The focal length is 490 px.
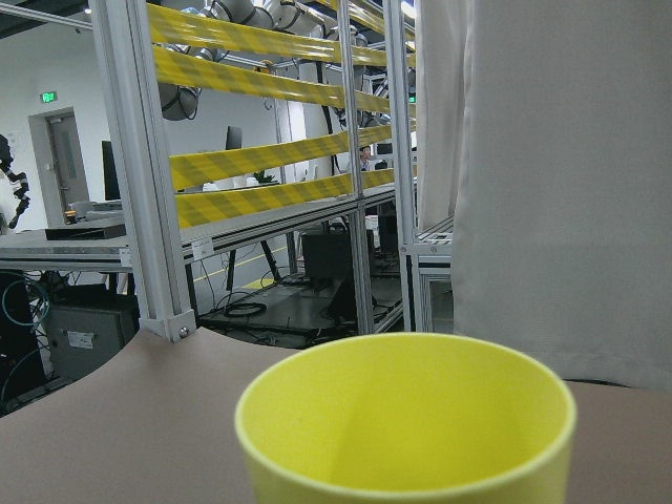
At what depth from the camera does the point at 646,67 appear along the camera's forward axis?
0.709 meters

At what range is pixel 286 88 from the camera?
69.97 inches

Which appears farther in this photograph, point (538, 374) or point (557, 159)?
point (557, 159)

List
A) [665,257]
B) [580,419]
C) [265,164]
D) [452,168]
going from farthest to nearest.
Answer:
1. [265,164]
2. [452,168]
3. [665,257]
4. [580,419]

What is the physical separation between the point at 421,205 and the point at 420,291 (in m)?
0.232

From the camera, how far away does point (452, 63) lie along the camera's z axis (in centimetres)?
109.3

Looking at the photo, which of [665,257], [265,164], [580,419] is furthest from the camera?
[265,164]

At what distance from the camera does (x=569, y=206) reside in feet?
2.587

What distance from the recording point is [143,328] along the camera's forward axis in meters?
0.456

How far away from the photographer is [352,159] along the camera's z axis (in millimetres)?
2175

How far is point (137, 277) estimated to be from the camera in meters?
0.437

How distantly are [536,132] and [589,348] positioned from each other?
14.69 inches

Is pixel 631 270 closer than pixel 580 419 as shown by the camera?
No

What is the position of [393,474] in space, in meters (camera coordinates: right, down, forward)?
(0.018, 0.071, 0.157)

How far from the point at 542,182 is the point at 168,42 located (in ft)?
3.382

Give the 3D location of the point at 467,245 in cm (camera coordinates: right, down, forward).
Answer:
(23.2, -1.6, 85.9)

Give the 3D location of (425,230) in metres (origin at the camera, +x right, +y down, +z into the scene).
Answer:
(0.199, -0.052, 1.081)

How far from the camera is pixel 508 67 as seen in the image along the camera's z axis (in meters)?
0.790

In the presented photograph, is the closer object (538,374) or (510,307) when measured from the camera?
(538,374)

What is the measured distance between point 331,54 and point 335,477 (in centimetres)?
216.8

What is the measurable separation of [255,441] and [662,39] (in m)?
0.827

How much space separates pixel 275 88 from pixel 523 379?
5.633 feet

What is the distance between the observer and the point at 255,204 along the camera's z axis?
62.01 inches
